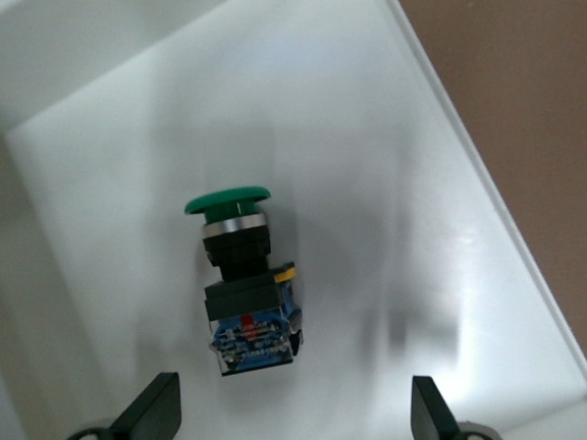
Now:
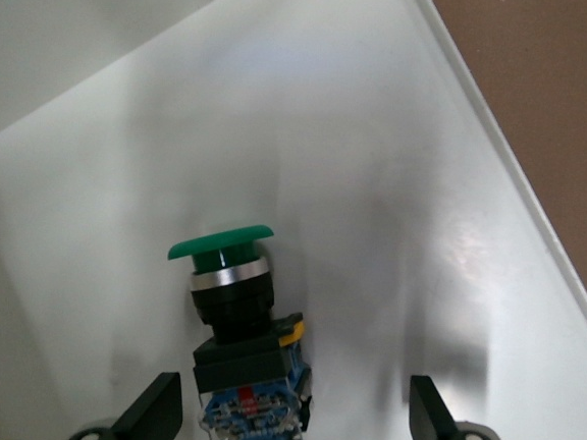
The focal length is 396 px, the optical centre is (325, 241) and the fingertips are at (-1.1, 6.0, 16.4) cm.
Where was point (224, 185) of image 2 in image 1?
[229, 158]
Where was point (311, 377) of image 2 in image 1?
[301, 316]
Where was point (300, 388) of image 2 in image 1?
[291, 319]
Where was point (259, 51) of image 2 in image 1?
[261, 46]
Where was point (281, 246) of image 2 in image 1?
[277, 210]
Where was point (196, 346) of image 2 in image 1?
[206, 285]
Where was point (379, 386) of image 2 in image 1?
[363, 330]
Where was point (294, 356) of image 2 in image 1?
[286, 295]
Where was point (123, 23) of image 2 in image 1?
[148, 21]
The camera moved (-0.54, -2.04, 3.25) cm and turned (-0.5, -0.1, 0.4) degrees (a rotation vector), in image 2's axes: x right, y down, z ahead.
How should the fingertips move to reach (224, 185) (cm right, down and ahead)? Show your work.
Match in image 1: (229, 158)
Lens distortion: small
Without the rotation = (229, 158) rotated by (0.5, 0.1, -0.4) degrees = (229, 155)
Shift in y = 155 - 185 = -30 px
Pixels from centre = 155 - 241 = -86 px
Depth = (focal length * move down - pixels from centre * move ahead) / shift = (396 * (-2.04) - (-86) * 3.25) / (-30) = (-807.84 - (-279.5)) / (-30) = -528.34 / (-30) = 17.6 cm
Right of the camera = (x - centre x) * depth / focal length = (224 - 325) * 17.6 / 396 = -4.5 cm
Down from the camera = (y - centre y) * depth / focal length = (185 - 241) * 17.6 / 396 = -2.5 cm
Offset = (right, down, depth) - fingertips = (-4.5, -2.5, 17.6) - (-1.1, 6.0, 16.4) = (-3.4, -8.5, 1.2) cm
Between the fingers? no
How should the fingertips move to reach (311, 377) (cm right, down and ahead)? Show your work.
Match in image 1: (301, 316)
Lens distortion: small
Without the rotation = (301, 316) rotated by (0.5, 0.1, -0.4) degrees = (302, 313)
Shift in y = 313 - 377 = -64 px
Pixels from centre = 313 - 241 = 72 px
Depth = (focal length * move down - pixels from centre * move ahead) / shift = (396 * (-2.04) - 72 * 3.25) / (-64) = (-807.84 - 234) / (-64) = -1041.84 / (-64) = 16.3 cm
Right of the camera = (x - centre x) * depth / focal length = (311 - 325) * 16.3 / 396 = -0.6 cm
Down from the camera = (y - centre y) * depth / focal length = (377 - 241) * 16.3 / 396 = 5.6 cm
Offset = (right, down, depth) - fingertips = (-0.6, 5.6, 16.3) - (-1.1, 6.0, 16.4) = (0.5, -0.4, -0.1) cm
Between the fingers? yes
